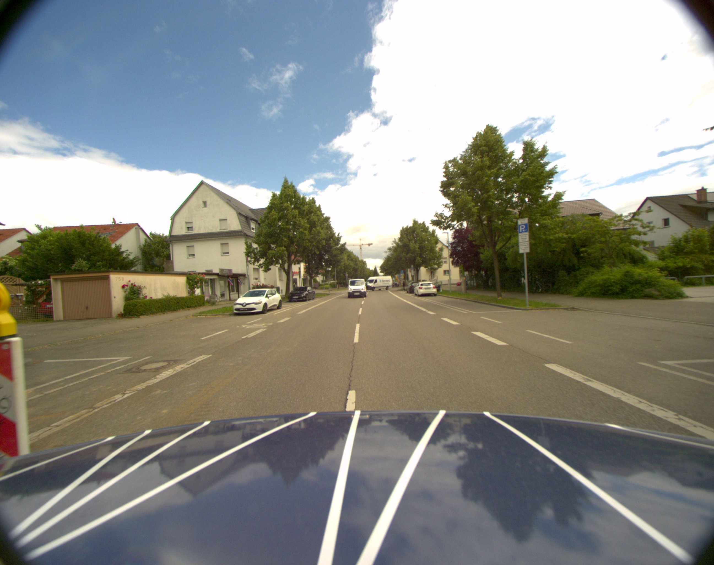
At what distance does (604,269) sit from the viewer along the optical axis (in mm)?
15299

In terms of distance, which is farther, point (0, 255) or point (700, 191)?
point (700, 191)

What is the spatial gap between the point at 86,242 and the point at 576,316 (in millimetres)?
32365

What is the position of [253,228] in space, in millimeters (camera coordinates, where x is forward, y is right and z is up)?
(31812, -13306, 7144)

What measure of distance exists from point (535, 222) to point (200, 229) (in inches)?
1313

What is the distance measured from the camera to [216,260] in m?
29.4

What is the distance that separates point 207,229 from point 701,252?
42.9 meters

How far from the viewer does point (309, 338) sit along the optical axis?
7.81 meters

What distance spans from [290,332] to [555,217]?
16.9m

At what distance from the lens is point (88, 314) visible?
13.5 m

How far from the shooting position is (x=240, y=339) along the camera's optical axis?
8288 mm

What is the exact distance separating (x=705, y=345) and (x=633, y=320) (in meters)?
3.34

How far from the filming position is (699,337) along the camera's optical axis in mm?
6081

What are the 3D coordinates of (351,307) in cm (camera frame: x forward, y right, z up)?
(1718, -49, -150)

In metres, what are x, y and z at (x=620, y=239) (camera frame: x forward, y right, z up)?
(12.06, 12.63, 2.22)

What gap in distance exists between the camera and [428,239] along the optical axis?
137 feet

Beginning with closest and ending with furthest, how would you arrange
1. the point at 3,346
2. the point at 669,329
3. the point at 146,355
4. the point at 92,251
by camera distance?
1. the point at 146,355
2. the point at 669,329
3. the point at 3,346
4. the point at 92,251

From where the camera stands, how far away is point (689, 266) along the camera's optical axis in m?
15.0

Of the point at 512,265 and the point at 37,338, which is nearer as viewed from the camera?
the point at 37,338

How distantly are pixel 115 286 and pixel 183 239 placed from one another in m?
18.4

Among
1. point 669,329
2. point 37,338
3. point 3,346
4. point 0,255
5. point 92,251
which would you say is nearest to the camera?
point 669,329

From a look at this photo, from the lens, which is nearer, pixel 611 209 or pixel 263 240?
pixel 263 240

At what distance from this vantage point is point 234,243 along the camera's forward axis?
2922 centimetres
